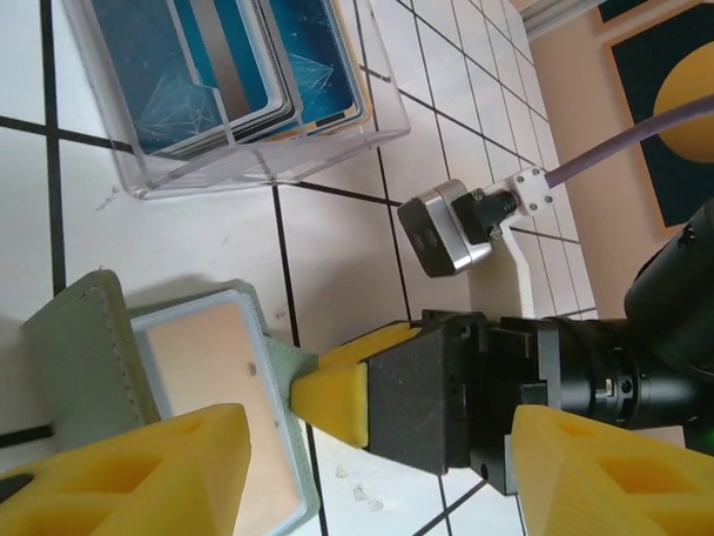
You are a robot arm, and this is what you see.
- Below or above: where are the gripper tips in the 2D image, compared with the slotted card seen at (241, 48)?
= below
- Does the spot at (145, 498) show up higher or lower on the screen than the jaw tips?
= lower
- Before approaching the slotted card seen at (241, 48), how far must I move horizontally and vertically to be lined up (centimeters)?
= left by 5.1, up by 6.5
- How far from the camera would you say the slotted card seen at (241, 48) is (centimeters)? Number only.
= 17.0
